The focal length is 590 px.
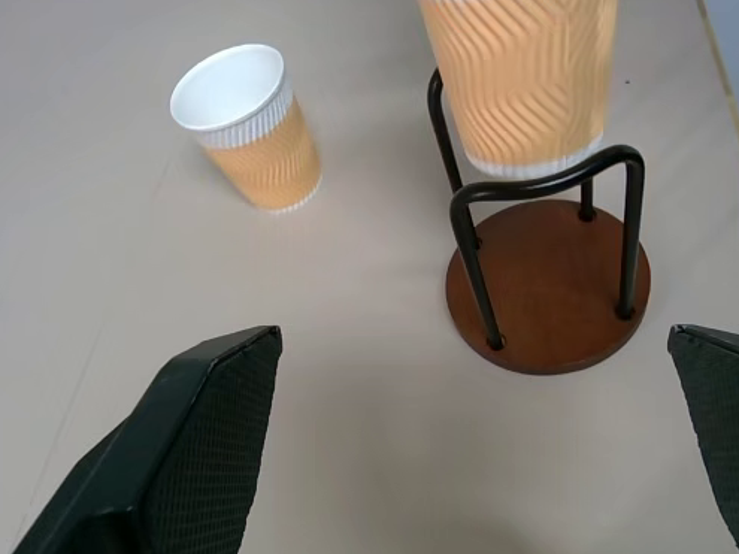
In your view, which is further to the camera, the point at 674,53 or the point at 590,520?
the point at 674,53

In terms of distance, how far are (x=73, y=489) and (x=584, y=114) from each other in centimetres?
17.7

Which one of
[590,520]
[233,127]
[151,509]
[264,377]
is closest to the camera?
[151,509]

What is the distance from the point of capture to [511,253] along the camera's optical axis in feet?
1.007

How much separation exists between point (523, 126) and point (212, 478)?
15.3cm

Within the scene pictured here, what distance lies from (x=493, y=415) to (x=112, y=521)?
0.758 ft

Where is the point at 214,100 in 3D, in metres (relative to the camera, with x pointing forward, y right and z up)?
(0.372, -0.094, 0.108)

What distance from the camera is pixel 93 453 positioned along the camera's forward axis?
67 mm

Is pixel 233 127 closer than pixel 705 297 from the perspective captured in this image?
No

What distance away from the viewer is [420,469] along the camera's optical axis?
26.8cm

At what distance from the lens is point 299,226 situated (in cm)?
38.0

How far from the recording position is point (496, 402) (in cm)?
27.3

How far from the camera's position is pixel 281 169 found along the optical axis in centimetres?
36.6

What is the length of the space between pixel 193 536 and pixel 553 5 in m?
0.154

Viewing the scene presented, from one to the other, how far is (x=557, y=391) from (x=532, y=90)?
14.5 centimetres

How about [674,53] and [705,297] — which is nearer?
[705,297]

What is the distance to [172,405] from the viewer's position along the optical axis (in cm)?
7.1

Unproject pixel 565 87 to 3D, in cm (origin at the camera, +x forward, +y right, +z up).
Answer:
(17.7, 6.0, 5.8)

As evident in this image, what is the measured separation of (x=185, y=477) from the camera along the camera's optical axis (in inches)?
2.64

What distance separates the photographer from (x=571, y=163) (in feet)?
0.654

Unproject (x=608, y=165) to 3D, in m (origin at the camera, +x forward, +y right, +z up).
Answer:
(0.187, 0.077, 0.036)

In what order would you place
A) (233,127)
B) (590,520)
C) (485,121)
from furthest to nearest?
(233,127) > (590,520) > (485,121)

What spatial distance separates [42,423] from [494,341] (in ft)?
0.896
